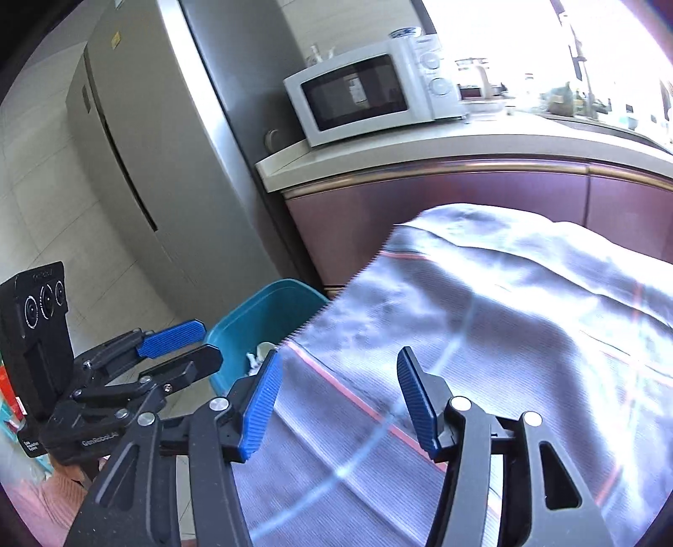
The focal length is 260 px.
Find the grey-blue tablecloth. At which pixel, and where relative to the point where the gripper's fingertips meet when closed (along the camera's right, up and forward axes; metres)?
(505, 320), offset (0.128, 0.014, 0.040)

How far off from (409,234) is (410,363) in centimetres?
21.5

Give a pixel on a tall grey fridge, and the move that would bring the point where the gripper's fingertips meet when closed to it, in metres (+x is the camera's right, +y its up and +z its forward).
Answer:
(139,159), offset (-0.628, 0.452, 0.423)

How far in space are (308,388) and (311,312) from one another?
0.240 m

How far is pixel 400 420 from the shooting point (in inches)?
5.88

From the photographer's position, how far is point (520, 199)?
1.317ft

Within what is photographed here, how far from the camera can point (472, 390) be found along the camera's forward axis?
0.493 ft

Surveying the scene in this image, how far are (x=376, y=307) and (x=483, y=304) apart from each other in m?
0.098

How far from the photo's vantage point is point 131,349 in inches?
5.91

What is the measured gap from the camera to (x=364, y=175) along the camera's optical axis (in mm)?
511

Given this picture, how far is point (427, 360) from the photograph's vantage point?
0.596 feet

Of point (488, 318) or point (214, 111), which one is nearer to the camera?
point (488, 318)

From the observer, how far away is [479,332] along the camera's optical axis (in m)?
0.178

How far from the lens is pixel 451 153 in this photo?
1.329 ft

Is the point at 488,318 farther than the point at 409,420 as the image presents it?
Yes

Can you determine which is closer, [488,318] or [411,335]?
[488,318]

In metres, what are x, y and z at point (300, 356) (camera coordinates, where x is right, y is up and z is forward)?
(-0.034, -0.057, 0.221)

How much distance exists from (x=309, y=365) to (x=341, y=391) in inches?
1.63

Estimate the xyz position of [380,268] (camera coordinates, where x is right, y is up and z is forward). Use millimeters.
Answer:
(47, 25, 280)
